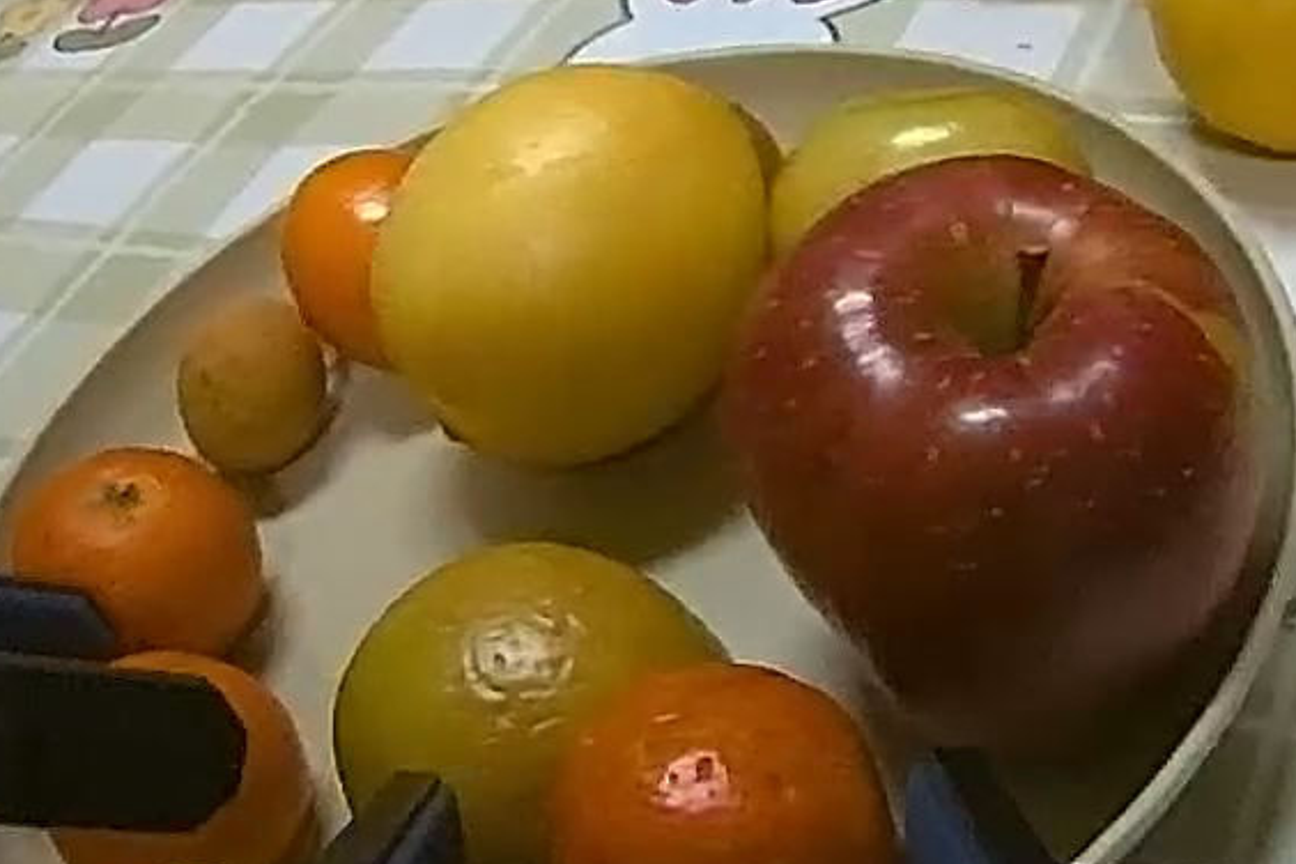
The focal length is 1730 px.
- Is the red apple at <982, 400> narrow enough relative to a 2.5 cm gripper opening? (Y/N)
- N
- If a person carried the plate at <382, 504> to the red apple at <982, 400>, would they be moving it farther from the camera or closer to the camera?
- closer
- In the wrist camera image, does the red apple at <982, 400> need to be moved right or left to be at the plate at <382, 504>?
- left
